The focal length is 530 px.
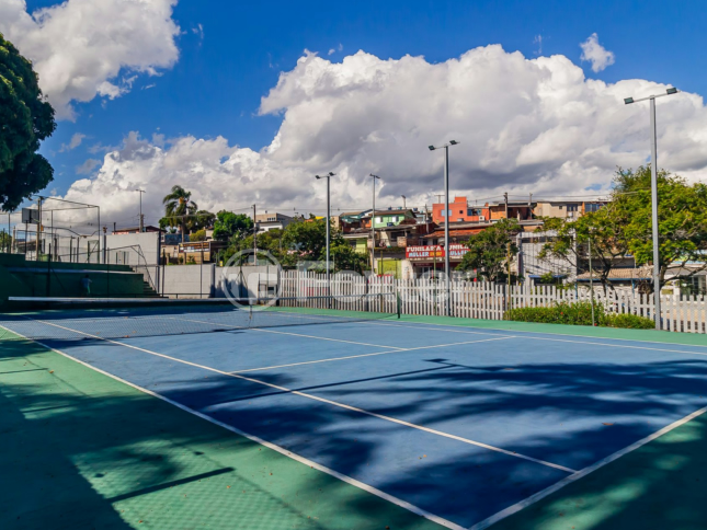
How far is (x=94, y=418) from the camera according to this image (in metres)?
6.05

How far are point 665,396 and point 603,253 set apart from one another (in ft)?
69.6

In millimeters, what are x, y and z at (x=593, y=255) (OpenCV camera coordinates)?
(12125, -425, 26752)

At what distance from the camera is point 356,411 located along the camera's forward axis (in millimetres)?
6418

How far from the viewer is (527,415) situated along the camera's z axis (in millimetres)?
6195

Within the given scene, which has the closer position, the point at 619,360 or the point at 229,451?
the point at 229,451

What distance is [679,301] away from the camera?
1597 cm

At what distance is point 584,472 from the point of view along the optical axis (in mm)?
4351

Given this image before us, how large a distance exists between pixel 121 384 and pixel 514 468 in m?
6.10

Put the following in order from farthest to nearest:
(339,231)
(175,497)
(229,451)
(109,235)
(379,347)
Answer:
1. (339,231)
2. (109,235)
3. (379,347)
4. (229,451)
5. (175,497)

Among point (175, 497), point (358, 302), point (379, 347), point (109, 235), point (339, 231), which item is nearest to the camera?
point (175, 497)

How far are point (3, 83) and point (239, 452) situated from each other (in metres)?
26.8

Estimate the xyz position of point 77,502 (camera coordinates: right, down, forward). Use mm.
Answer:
(-2013, 1735, 3782)

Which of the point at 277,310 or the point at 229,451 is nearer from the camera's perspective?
the point at 229,451

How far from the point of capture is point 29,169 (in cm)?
2976

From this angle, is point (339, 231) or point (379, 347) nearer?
point (379, 347)

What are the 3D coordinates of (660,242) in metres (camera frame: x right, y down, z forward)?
(13.47, -0.95, 23.28)

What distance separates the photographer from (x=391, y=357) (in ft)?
35.7

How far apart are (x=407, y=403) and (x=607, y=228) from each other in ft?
73.3

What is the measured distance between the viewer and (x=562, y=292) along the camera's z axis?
18938 mm

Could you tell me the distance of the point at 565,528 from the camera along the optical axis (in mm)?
3419

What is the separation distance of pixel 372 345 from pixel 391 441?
7.72 meters

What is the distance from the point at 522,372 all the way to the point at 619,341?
6250mm
